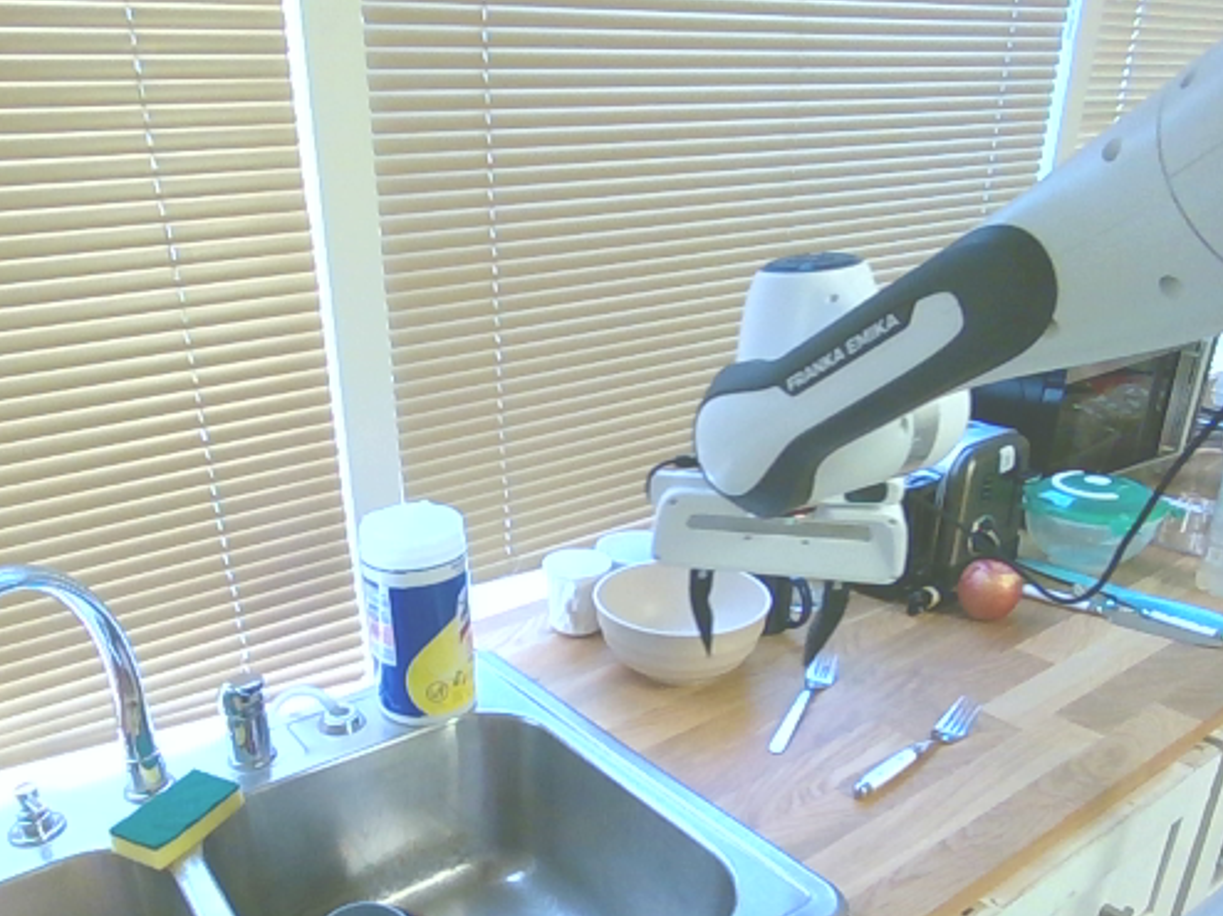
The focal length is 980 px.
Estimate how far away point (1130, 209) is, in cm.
40.9
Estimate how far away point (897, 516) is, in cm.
73.6
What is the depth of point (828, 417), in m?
0.54
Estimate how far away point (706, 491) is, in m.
0.78
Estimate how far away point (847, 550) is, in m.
0.77
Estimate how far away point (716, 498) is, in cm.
77.4
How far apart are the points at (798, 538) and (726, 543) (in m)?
0.06
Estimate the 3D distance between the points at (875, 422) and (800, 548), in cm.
27.1
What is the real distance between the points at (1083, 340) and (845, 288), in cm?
22.0
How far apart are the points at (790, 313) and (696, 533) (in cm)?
19.9
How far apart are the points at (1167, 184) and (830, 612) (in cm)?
45.7
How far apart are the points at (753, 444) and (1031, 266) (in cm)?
18.1
